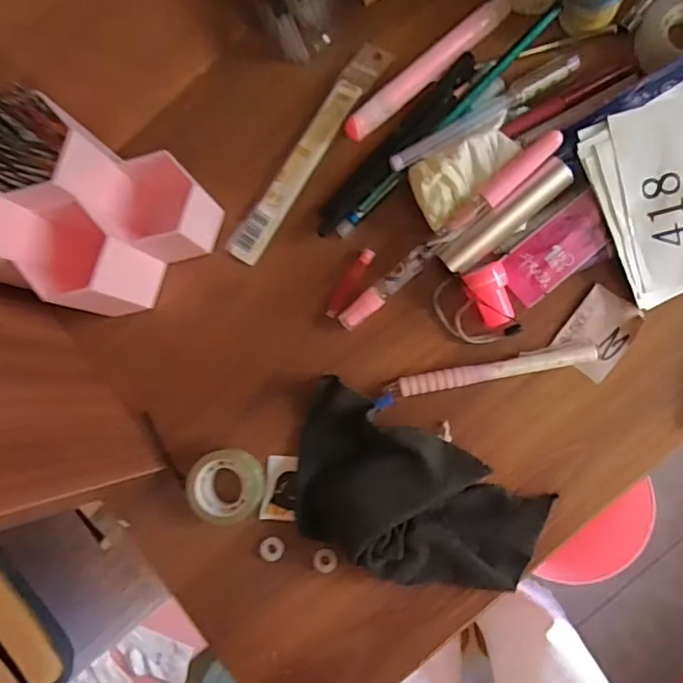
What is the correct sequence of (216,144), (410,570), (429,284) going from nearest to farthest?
(410,570)
(429,284)
(216,144)

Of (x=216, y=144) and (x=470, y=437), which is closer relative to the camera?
(x=470, y=437)

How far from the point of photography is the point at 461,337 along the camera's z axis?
1.173 ft

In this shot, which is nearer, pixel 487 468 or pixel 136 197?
pixel 487 468

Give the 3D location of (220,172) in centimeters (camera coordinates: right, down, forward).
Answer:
(-8.8, -12.3, 40.7)

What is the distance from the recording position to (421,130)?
0.37m

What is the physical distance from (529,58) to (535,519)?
0.984 feet

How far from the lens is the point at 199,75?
0.41 m

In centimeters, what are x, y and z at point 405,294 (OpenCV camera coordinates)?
(4.3, -3.1, 37.3)

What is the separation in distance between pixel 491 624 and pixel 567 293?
2.250 ft

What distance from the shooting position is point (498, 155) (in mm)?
345

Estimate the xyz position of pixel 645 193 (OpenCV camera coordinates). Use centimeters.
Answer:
(18.3, -8.9, 33.6)

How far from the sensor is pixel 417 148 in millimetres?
360

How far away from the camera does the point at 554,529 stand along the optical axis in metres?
0.34

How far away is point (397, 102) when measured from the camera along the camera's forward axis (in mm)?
371

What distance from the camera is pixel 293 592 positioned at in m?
0.36

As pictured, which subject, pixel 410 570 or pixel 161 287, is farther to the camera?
pixel 161 287

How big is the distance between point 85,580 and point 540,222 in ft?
2.25

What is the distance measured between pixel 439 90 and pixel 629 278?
0.17m

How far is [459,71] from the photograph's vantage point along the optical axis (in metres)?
0.37

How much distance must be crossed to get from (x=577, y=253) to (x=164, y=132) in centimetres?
30.1

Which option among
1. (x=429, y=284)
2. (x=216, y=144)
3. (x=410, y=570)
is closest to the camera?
(x=410, y=570)

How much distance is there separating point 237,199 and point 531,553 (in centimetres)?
30.5
